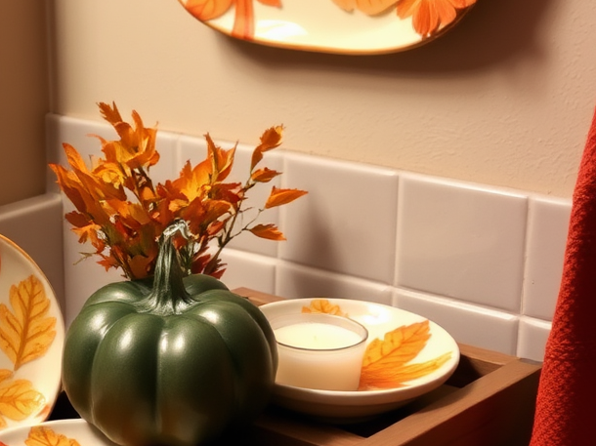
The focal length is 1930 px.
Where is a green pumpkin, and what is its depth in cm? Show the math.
Pixel: (169, 357)
Opposite edges: (62, 369), (274, 345)
Span in pixels = √((274 − 62)² + (369 − 345)²) = 213 px
Physical span ≈ 12.7 cm
Distance = focal length × physical span ÷ span in pixels = 1930 × 12.7 ÷ 213 = 115.1 cm
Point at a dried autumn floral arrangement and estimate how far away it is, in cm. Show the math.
Pixel: (153, 205)
Opposite edges: (63, 193), (301, 196)
Span in pixels = √((301 − 63)² + (196 − 193)²) = 238 px
Physical span ≈ 15.7 cm
Distance = focal length × physical span ÷ span in pixels = 1930 × 15.7 ÷ 238 = 127.3 cm
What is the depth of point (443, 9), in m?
1.236
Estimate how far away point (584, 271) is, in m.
1.120
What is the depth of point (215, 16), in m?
1.362
